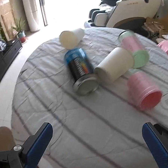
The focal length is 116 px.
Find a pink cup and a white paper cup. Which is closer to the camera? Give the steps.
Pink cup: pixel (143, 90), depth ~ 21.5 cm
White paper cup: pixel (115, 66), depth ~ 26.0 cm
Depths: 21.5 < 26.0
Answer: pink cup
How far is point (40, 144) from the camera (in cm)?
8.3
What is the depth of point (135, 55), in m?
0.29
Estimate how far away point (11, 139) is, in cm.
41.8
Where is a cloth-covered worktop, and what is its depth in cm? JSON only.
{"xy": [99, 136], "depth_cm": 21.1}
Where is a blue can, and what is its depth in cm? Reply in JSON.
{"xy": [81, 69], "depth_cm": 23.5}
